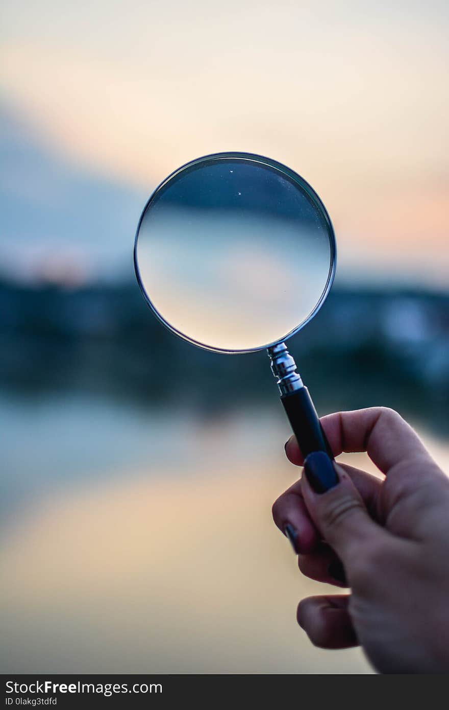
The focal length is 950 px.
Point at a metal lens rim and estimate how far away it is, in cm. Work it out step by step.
Pixel: (284, 172)
Edges: (199, 347), (274, 161)
Apparent size = √((274 - 199)² + (347 - 161)²) = 201 px
Actual size ≈ 7.7 cm
Depth = focal length × actual size / apparent size = 950 × 7.7 / 201 = 36.4 cm
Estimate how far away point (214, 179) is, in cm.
37.0
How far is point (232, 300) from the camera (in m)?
0.379
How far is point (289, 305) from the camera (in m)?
0.371
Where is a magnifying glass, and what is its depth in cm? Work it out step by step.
Pixel: (240, 265)
Edges: (196, 161), (332, 457)
Apparent size = √((332 - 196)² + (457 - 161)²) = 326 px
Actual size ≈ 12.7 cm
Depth = focal length × actual size / apparent size = 950 × 12.7 / 326 = 37.0 cm
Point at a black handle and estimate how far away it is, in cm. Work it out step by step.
Pixel: (305, 422)
Edges: (292, 392), (332, 458)
Apparent size = √((332 - 292)² + (458 - 392)²) = 77 px
Actual size ≈ 2.7 cm
Depth = focal length × actual size / apparent size = 950 × 2.7 / 77 = 33.3 cm
